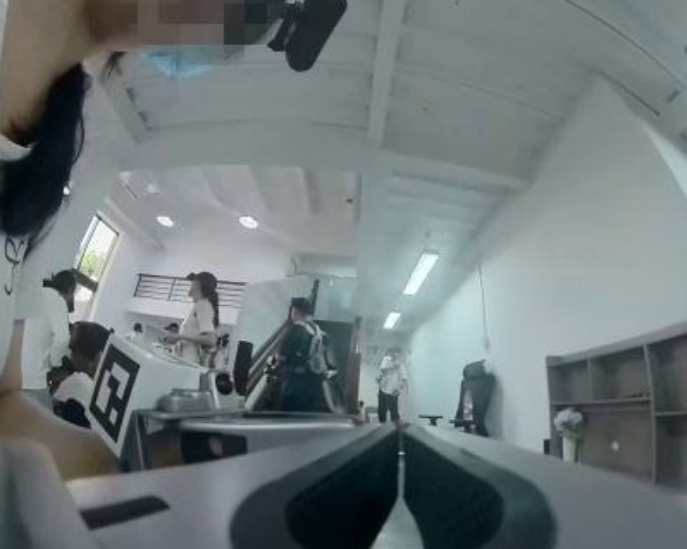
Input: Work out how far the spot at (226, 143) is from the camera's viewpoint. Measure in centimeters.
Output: The spot at (226, 143) sits about 197.6 cm away.
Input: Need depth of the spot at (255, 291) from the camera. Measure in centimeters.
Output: It's roughly 363.0 cm from the lens.
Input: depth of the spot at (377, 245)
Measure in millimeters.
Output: It's 2944 mm away.
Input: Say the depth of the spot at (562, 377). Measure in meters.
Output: It's roughly 0.978 m from the lens.
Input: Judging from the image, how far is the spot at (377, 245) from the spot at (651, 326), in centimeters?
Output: About 257.2 cm.
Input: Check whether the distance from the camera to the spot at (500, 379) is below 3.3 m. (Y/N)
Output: Y.
